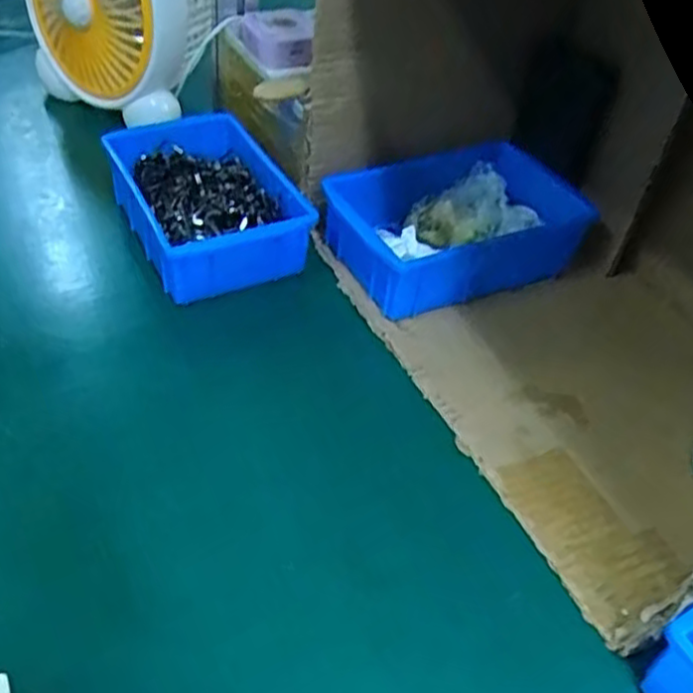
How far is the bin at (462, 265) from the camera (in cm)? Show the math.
Edge pixels: (333, 254), (588, 200)
Actual size ≈ 22.8 cm
Size in pixels = √((588 − 333)² + (254 − 200)²) = 261 px
Focal length ≈ 730 px
Depth = focal length × actual size / size in pixels = 730 × 22.8 / 261 = 63.8 cm
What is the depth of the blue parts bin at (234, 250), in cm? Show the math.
Edge pixels: (128, 225), (291, 181)
Actual size ≈ 15.2 cm
Size in pixels = √((291 − 128)² + (225 − 181)²) = 169 px
Depth = focal length × actual size / size in pixels = 730 × 15.2 / 169 = 65.7 cm
